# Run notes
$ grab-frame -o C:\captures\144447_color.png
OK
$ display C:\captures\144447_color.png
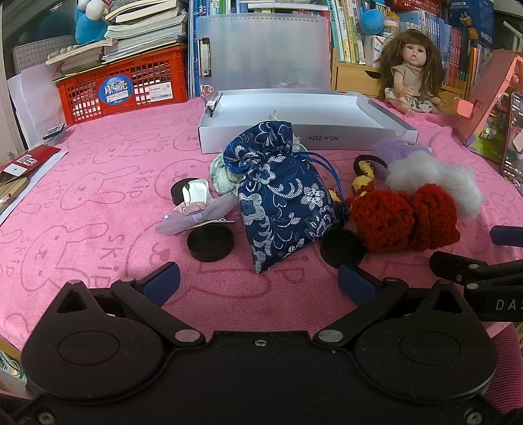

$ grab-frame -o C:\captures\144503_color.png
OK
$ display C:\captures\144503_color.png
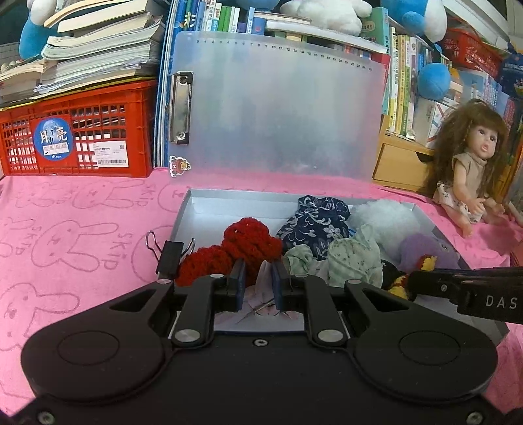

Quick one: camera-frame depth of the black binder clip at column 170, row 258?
Its depth is about 165 mm.
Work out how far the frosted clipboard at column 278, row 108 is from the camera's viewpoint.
The frosted clipboard at column 278, row 108 sits about 327 mm away.
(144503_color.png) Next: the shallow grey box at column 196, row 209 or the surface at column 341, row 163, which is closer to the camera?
the shallow grey box at column 196, row 209
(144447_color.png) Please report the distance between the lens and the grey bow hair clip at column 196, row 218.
174 mm or so.
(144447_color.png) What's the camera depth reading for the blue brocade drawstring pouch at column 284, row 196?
156 mm or so.
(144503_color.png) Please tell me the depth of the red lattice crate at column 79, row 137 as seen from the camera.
Roughly 292 mm.
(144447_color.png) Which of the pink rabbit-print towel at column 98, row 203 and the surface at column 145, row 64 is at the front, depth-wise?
The pink rabbit-print towel at column 98, row 203, it seems.
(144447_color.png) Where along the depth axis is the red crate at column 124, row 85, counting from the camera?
Estimated at 482 mm.
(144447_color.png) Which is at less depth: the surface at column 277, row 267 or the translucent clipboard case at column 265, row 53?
The surface at column 277, row 267 is in front.
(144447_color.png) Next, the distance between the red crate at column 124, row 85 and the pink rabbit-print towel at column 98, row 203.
Around 431 mm.
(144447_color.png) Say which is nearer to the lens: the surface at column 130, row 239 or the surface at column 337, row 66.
The surface at column 130, row 239, I think.
